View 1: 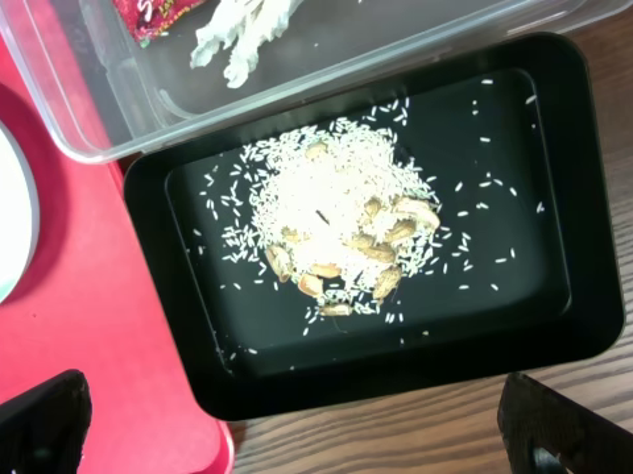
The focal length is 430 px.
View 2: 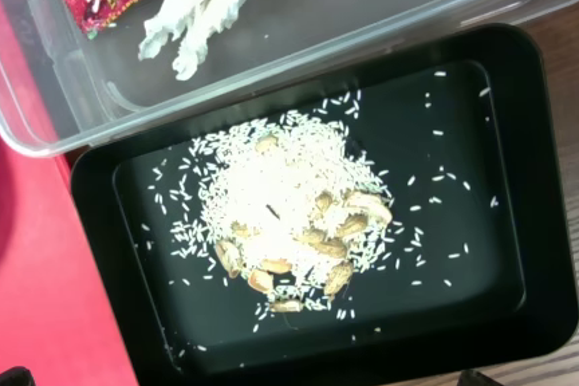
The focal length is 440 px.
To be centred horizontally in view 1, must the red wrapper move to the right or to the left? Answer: right
